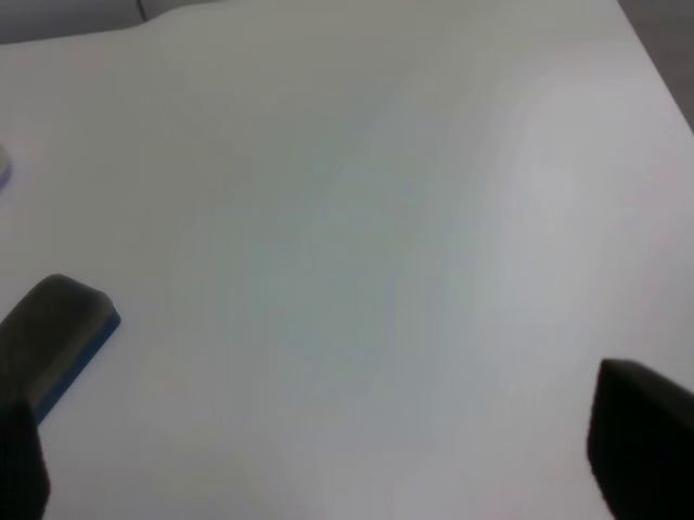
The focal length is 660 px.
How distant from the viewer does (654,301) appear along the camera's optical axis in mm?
424

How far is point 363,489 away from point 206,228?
0.22 metres

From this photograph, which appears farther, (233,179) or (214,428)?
(233,179)

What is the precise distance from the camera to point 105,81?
57.5 cm

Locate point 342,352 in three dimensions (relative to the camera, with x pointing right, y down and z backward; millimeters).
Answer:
(-7, 50, -417)

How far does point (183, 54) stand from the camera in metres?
0.59

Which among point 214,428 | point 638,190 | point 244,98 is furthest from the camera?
point 244,98

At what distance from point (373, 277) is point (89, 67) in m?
0.34

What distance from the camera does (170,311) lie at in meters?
0.44

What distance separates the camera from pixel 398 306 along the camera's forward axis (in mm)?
434

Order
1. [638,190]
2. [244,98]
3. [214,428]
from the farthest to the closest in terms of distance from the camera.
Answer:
[244,98] > [638,190] > [214,428]

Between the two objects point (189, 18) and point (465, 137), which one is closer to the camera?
point (465, 137)

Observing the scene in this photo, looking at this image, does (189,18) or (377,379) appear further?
(189,18)

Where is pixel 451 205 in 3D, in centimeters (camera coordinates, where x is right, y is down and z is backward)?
(7.0, -4.9, -47.8)

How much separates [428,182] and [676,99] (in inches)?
8.67

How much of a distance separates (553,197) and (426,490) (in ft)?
0.75

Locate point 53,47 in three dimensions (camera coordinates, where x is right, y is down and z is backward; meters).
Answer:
(-0.271, -0.205, -0.607)

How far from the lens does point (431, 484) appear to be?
0.37m

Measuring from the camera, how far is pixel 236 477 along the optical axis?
37.7 centimetres

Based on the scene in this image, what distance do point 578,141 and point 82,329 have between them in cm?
37.4

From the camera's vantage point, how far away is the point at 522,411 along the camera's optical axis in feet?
1.28

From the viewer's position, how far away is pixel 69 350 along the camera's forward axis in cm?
40.9

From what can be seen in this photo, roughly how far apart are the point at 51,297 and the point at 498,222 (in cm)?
30.1
